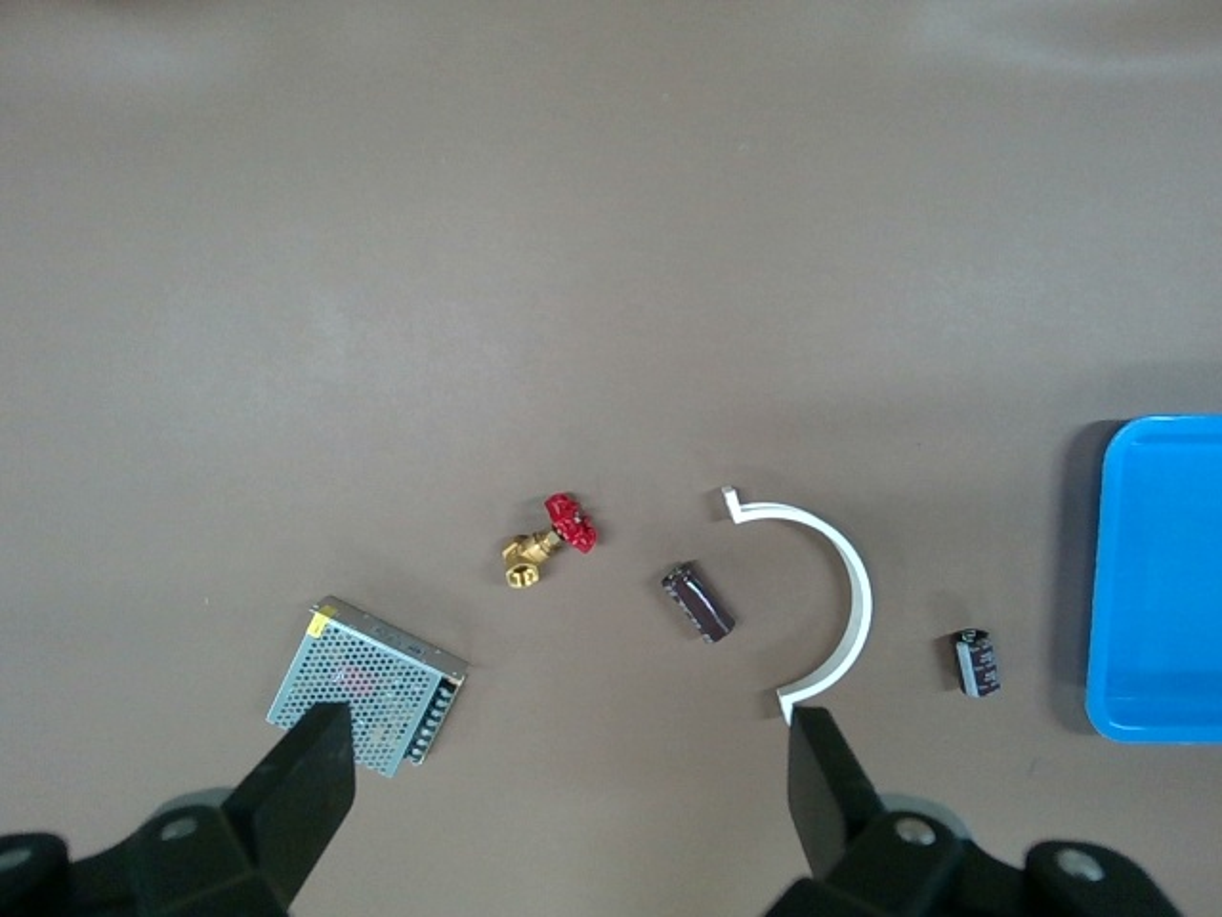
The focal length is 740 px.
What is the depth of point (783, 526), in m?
0.600
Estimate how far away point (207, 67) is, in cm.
55.4
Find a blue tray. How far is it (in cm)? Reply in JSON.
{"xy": [1158, 574], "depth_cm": 60.6}
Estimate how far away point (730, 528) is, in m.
0.600
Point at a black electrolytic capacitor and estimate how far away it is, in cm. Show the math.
Position in the image: (976, 663)
Edge pixels: (968, 628), (984, 695)
Size in the image = √((984 - 968)² + (695 - 628)²) = 69 px
True size ≈ 5.4 cm
Depth = focal length × true size / size in the image = 740 × 5.4 / 69 = 57.9 cm
